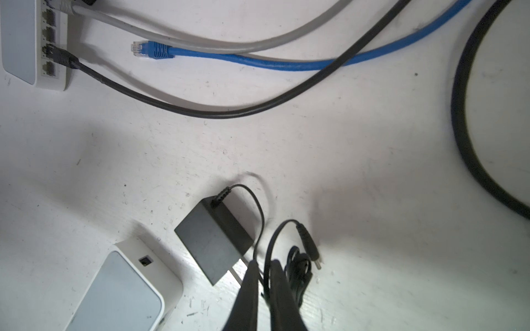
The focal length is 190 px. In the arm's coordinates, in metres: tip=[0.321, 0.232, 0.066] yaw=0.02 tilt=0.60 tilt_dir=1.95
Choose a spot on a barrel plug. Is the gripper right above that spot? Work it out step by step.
Barrel plug: at (308, 243)
Where the gripper would land: (278, 237)
Gap right in the picture ≈ 0.023 m
Gap up in the picture ≈ 0.000 m
Picture right, in the arm's axes = (cos(yaw), sin(yaw)) = (cos(0.02), sin(0.02)) = (1.000, 0.020)
Picture up, in the arm's axes = (-sin(yaw), cos(yaw)) = (-0.020, 1.000)
Move = gap right · picture right + gap up · picture up = 0.023 · (1.000, 0.020) + 0.000 · (-0.020, 1.000) = (0.023, 0.000) m
Goal = tip + move = (0.321, 0.232) + (0.023, 0.000) = (0.344, 0.232) m
Length of the move = √(0.023² + 0.000²) = 0.023 m
Lined up (within 0.02 m)? 0.023 ≥ 0.02, so no
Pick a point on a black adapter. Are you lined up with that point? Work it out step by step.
Black adapter: at (212, 238)
Where the gripper would land: (278, 237)
Gap right in the picture ≈ -0.044 m
Gap up in the picture ≈ 0.004 m
Picture right, in the arm's axes = (cos(yaw), sin(yaw)) = (cos(0.02), sin(0.02)) = (1.000, 0.020)
Picture up, in the arm's axes = (-sin(yaw), cos(yaw)) = (-0.020, 1.000)
Move = gap right · picture right + gap up · picture up = -0.044 · (1.000, 0.020) + 0.004 · (-0.020, 1.000) = (-0.044, 0.003) m
Goal = tip + move = (0.321, 0.232) + (-0.044, 0.003) = (0.277, 0.235) m
Length of the move = √((-0.044)² + 0.003²) = 0.044 m
Lined up (within 0.02 m)? 0.044 ≥ 0.02, so no
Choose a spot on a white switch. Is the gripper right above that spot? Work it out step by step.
White switch: at (126, 289)
Where the gripper would land: (278, 237)
Gap right in the picture ≈ -0.123 m
Gap up in the picture ≈ -0.040 m
Picture right, in the arm's axes = (cos(yaw), sin(yaw)) = (cos(0.02), sin(0.02)) = (1.000, 0.020)
Picture up, in the arm's axes = (-sin(yaw), cos(yaw)) = (-0.020, 1.000)
Move = gap right · picture right + gap up · picture up = -0.123 · (1.000, 0.020) + (-0.040) · (-0.020, 1.000) = (-0.122, -0.042) m
Goal = tip + move = (0.321, 0.232) + (-0.122, -0.042) = (0.199, 0.190) m
Length of the move = √((-0.122)² + (-0.042)²) = 0.129 m
Lined up (within 0.02 m)? 0.129 ≥ 0.02, so no
